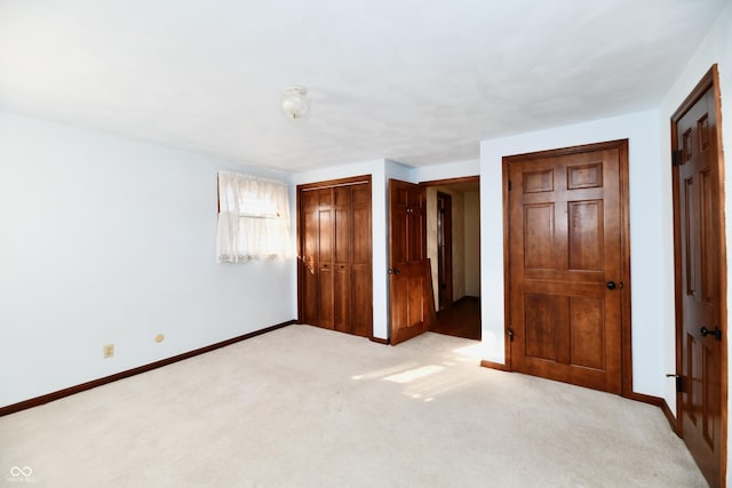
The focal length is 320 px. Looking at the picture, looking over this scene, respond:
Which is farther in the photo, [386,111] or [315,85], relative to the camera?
[386,111]

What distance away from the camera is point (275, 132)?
9.98 ft

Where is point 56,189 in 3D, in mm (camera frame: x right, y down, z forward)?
(-2663, -473, 2781)

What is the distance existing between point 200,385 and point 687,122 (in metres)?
4.18

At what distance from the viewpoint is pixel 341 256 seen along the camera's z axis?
461 cm

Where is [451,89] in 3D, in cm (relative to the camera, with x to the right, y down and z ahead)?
(58, -106, 221)

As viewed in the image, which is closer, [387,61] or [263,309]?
[387,61]

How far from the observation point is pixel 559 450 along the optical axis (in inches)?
79.3

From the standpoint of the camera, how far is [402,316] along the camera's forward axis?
4215 millimetres

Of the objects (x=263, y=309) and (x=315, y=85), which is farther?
(x=263, y=309)

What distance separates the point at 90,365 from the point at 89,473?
144cm

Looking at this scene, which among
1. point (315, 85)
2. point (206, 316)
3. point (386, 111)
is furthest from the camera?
point (206, 316)

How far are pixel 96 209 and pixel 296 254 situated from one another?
2530mm

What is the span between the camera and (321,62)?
184 centimetres

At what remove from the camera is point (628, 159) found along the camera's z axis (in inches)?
105

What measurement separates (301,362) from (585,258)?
2.93 metres

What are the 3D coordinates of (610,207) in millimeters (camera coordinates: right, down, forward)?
(2071, -310, 2740)

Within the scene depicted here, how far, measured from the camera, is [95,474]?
185 centimetres

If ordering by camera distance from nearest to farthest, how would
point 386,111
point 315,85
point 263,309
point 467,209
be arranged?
point 315,85 < point 386,111 < point 263,309 < point 467,209

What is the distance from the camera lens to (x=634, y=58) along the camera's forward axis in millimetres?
1869

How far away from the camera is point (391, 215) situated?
4070mm

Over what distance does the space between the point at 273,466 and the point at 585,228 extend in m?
3.01

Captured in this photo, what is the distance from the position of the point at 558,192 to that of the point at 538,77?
1.24 m
